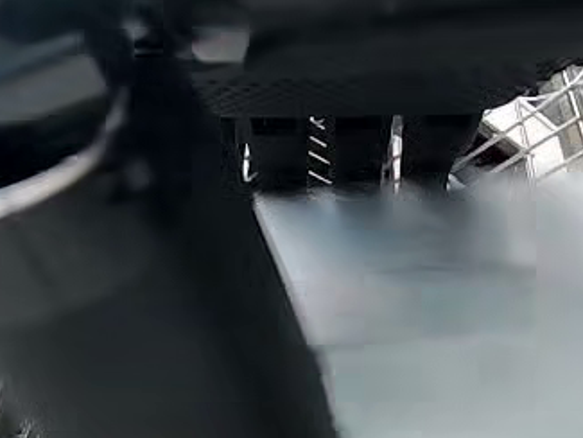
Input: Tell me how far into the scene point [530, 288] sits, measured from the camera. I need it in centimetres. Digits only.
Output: 8.6
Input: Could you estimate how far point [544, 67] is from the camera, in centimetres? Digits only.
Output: 6.7
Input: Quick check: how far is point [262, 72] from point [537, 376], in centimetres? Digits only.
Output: 6.5
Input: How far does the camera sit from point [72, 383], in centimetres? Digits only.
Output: 5.1
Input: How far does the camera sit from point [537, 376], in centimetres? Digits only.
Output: 8.6
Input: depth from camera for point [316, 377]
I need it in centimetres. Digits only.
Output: 6.5
